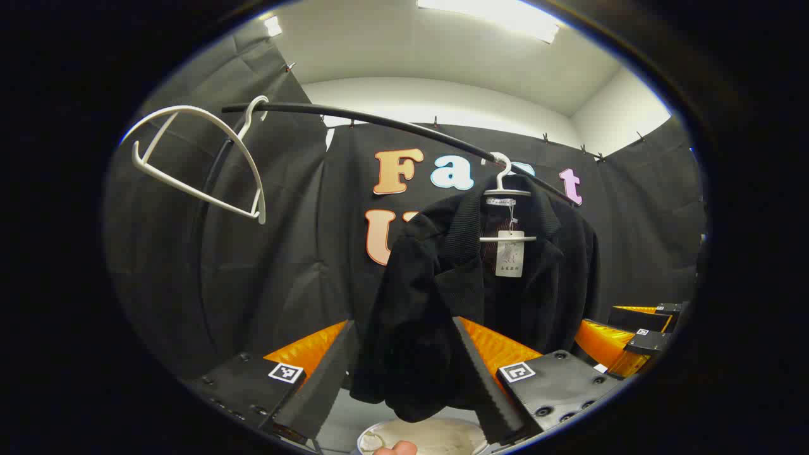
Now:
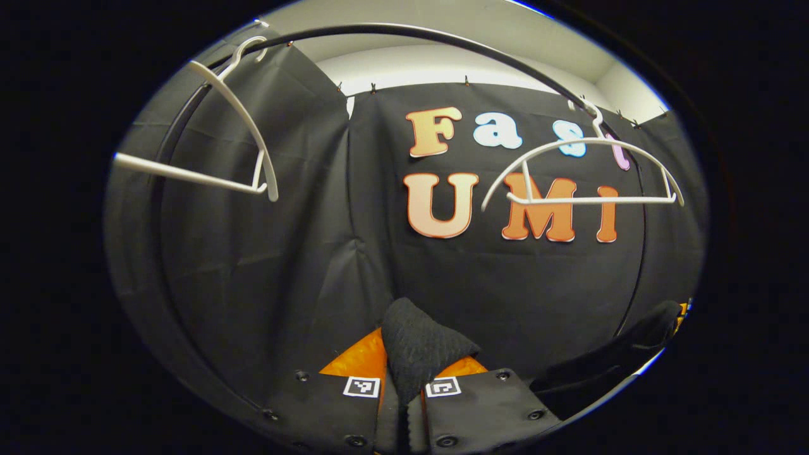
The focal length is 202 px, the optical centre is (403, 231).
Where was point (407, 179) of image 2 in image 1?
[368, 214]
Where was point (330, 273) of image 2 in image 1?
[294, 289]
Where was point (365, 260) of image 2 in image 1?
[326, 281]
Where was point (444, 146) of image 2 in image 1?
[403, 186]
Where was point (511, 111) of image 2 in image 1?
[469, 154]
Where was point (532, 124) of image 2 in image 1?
[487, 166]
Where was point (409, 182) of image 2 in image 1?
[370, 217]
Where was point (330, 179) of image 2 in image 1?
[303, 207]
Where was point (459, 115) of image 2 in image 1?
[421, 157]
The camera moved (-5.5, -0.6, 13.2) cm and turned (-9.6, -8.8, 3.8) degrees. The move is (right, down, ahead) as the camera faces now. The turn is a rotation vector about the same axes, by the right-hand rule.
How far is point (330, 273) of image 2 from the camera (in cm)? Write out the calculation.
Match in image 1: (294, 289)
Lens distortion: too large to triangulate
Depth: about 84.1 cm
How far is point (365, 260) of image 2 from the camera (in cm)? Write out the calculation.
Match in image 1: (326, 281)
Lens distortion: too large to triangulate
Depth: about 96.6 cm
